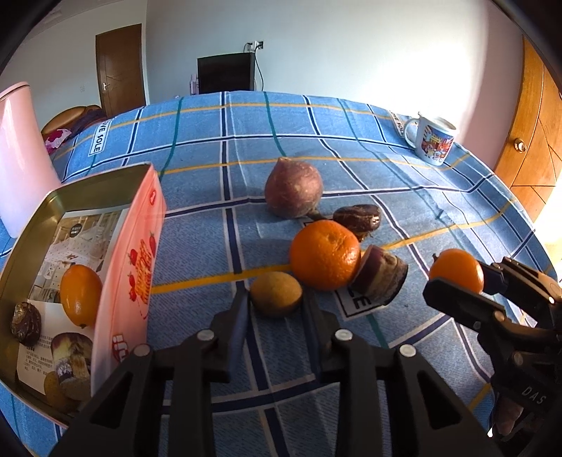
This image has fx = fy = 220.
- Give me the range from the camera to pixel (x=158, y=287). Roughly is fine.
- around 13 centimeters
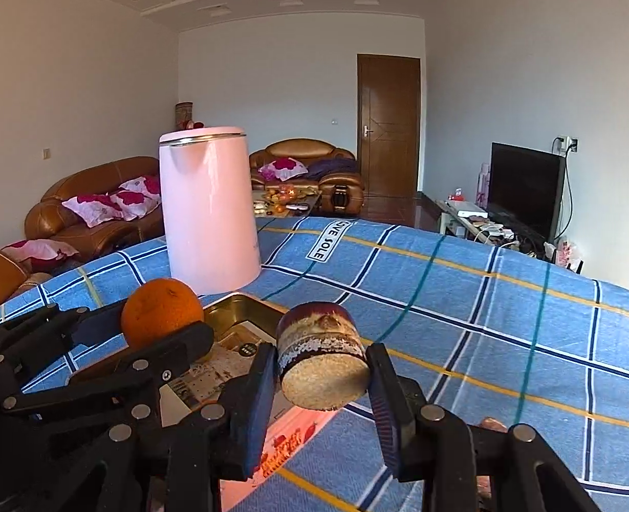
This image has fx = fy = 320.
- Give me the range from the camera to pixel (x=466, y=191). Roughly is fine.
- around 268 centimeters
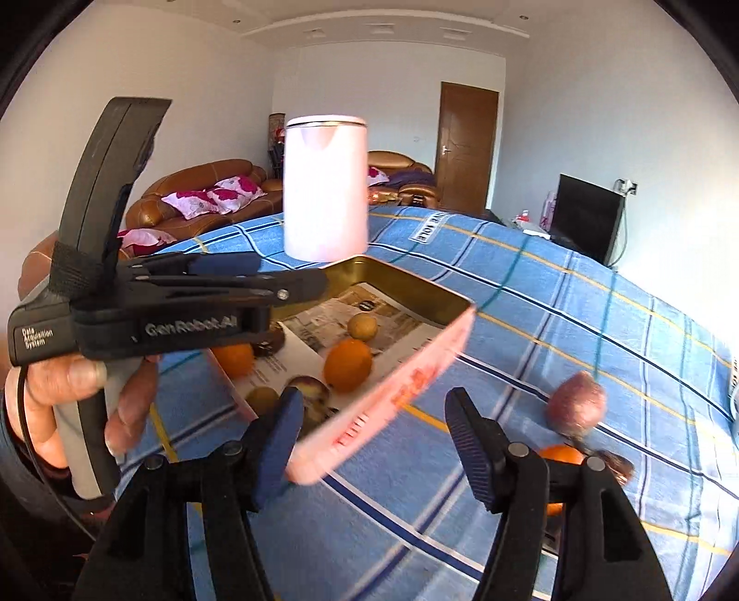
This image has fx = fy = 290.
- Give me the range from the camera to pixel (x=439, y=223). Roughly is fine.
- around 45 centimeters
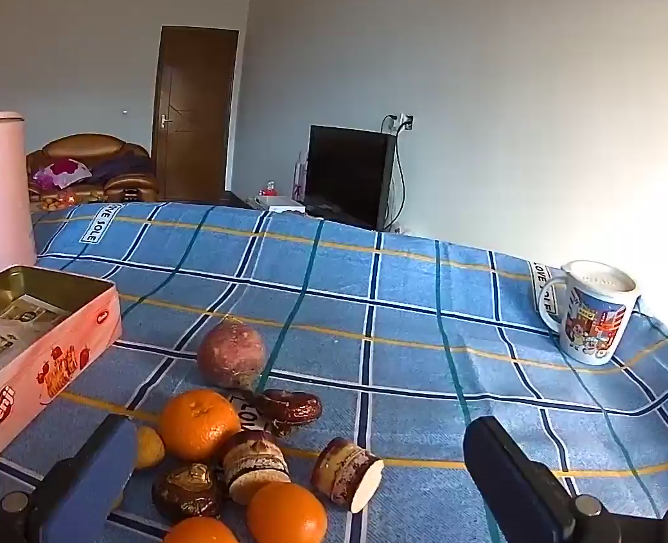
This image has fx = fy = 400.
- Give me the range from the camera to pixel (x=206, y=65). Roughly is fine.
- around 384 centimeters
